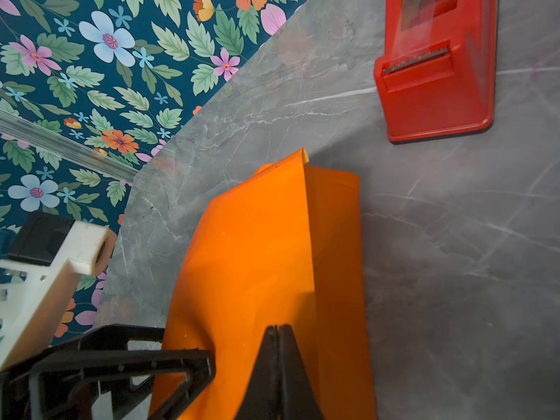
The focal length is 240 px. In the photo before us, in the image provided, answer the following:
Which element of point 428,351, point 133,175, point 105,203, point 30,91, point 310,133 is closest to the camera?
point 428,351

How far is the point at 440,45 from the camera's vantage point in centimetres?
11.6

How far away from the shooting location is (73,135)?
1.967ft

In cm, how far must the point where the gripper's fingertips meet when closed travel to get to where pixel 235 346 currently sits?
4.8

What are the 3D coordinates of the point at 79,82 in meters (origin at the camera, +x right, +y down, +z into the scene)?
(-0.417, -0.250, 0.477)

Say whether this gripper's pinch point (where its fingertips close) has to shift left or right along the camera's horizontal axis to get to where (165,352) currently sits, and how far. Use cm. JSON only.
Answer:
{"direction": "left", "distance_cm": 6.2}

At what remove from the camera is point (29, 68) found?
1.470ft

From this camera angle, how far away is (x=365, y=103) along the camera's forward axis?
0.219 m

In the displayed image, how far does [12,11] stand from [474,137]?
26.03 inches

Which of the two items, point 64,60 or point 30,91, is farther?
point 30,91

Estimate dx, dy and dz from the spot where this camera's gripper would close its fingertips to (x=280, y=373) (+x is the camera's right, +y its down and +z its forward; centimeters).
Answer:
(0.2, 0.2, -1.8)

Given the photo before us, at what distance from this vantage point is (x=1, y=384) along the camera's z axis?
0.117m

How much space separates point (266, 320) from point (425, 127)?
0.152m

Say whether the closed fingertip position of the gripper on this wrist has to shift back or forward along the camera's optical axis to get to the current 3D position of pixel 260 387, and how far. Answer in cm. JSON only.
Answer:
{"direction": "back", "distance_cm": 2.6}

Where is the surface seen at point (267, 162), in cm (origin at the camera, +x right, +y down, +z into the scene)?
(-1.5, -5.5, 28.8)

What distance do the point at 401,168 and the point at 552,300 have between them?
0.332 feet

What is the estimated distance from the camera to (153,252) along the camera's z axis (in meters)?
0.430

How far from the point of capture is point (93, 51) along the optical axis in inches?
16.87

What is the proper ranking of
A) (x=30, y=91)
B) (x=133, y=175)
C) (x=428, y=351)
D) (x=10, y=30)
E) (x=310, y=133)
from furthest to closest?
(x=133, y=175)
(x=30, y=91)
(x=10, y=30)
(x=310, y=133)
(x=428, y=351)

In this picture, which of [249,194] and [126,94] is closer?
[249,194]

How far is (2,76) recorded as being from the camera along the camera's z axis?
459mm

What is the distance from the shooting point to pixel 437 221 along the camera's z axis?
15.2 cm

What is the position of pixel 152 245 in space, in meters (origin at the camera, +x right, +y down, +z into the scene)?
(-0.241, 0.063, 0.443)

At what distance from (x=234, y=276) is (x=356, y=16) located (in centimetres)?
29.9

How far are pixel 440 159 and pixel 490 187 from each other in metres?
0.033

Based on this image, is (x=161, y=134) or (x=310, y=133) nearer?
(x=310, y=133)

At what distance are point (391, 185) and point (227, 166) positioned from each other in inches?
9.43
